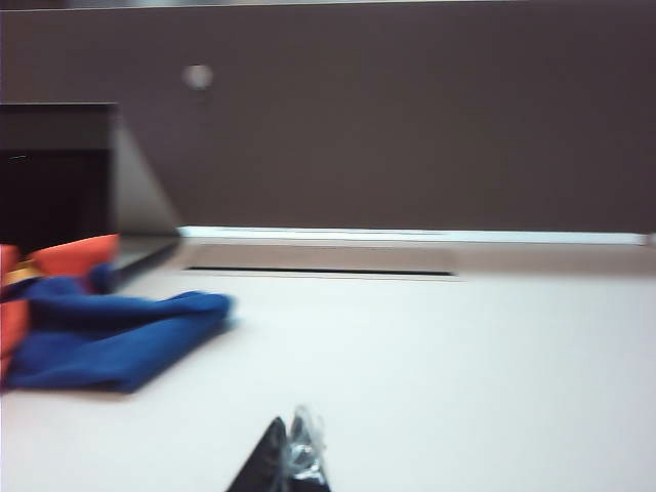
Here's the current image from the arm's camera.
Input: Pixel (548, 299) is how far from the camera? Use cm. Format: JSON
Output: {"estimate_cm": 55.7}
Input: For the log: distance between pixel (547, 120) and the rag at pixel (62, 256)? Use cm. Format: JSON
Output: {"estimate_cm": 69.1}
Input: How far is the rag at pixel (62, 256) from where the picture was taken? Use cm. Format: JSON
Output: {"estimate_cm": 61.5}
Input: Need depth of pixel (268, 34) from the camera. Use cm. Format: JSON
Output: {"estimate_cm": 65.4}
